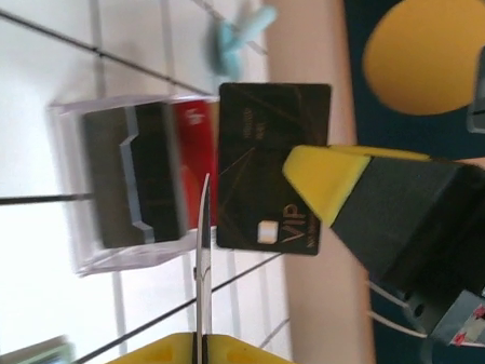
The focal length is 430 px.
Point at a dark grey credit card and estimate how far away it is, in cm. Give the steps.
Pixel: (272, 167)
Edge pixels: (266, 250), (275, 83)
Apparent size = √((275 − 266)² + (250 − 83)²) = 167 px
Physical size ≈ 8.3 cm
Depth = focal length × physical size / apparent size = 430 × 8.3 / 167 = 21.4 cm
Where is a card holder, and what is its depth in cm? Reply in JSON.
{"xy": [134, 177], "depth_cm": 26.2}
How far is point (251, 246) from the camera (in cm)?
21.8
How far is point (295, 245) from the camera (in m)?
0.214
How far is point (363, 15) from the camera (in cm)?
64.0
